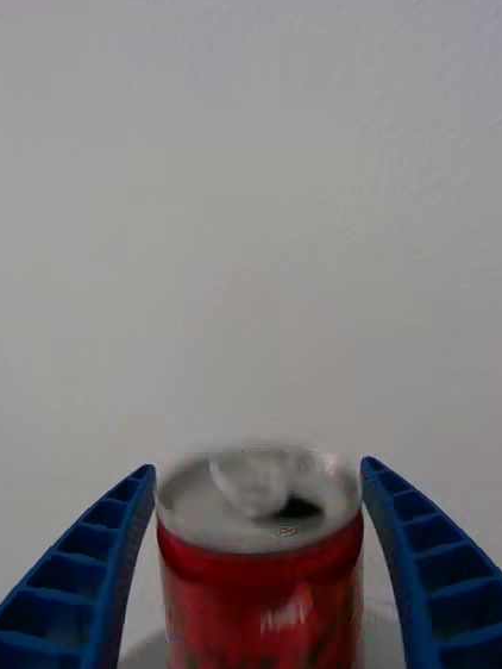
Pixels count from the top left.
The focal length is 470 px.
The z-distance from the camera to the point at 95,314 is 31.8 centimetres.
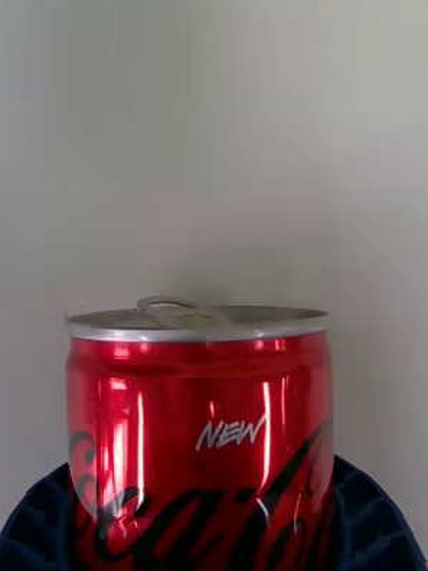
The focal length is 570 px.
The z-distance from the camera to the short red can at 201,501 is 10.8 centimetres.
